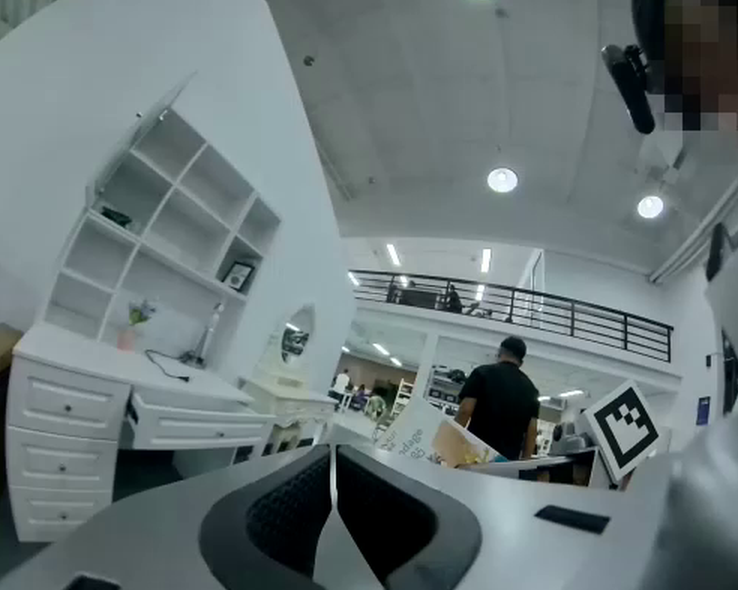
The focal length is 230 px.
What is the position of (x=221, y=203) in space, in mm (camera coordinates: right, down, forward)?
(-935, -636, 1273)

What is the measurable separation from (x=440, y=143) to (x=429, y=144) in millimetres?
212

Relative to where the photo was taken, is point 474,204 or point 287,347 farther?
point 474,204

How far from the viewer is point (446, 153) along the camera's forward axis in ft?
14.682

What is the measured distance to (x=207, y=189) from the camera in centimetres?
117.6

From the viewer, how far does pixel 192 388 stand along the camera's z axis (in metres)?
0.704

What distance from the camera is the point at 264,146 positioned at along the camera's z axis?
151.2 centimetres

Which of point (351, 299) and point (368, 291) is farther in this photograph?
point (368, 291)

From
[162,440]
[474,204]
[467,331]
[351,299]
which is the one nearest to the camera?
[162,440]

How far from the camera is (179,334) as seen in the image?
1.081 m

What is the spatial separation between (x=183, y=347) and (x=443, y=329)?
441.3 cm

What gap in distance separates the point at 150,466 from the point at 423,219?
6.269 m

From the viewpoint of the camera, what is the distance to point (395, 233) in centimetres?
579.0

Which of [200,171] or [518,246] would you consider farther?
[518,246]

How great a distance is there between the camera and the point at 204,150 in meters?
0.980

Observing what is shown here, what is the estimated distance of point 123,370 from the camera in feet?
1.618

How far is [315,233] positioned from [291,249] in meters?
0.387

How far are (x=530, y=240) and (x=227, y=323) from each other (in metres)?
6.243

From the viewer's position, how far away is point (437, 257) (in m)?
6.111

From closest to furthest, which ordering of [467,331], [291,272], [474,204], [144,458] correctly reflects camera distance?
[144,458] < [291,272] < [467,331] < [474,204]

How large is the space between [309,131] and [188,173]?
1370 mm

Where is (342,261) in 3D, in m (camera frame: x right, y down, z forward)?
(-0.317, -0.412, 2.800)

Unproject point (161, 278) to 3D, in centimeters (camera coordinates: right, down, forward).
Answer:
(-115.4, -13.9, 97.4)
